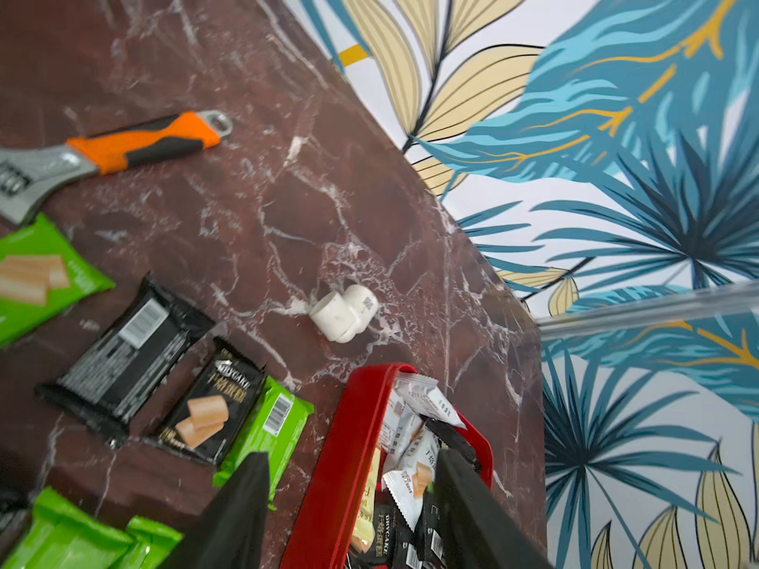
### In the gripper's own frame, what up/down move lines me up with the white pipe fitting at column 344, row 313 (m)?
down: 0.067 metres

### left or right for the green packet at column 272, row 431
left

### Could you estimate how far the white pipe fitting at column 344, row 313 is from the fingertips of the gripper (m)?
about 0.199 metres

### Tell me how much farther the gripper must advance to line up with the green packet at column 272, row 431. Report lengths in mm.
about 106 millimetres

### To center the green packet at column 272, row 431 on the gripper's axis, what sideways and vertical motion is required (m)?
left: 0.060 metres, down: 0.115 metres

